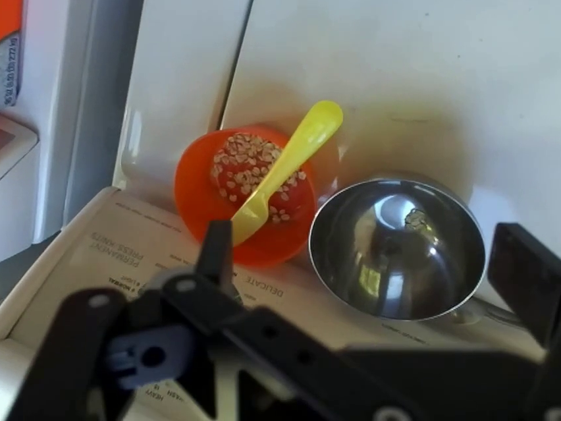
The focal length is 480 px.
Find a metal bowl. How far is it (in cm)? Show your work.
Position in the image: (395, 235)
Endpoints: (394, 179), (400, 319)
Span in the image = √((400 − 394)² + (319 − 179)²) = 140 px
True span ≈ 10.6 cm
Depth = focal length × true span ÷ span in the image = 480 × 10.6 ÷ 140 = 36.3 cm
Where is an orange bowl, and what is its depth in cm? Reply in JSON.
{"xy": [275, 244], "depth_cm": 40.7}
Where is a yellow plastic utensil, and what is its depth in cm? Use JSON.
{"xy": [319, 125], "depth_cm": 32.2}
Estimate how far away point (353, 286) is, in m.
0.370
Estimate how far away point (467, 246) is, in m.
0.335
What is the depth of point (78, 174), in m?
0.535
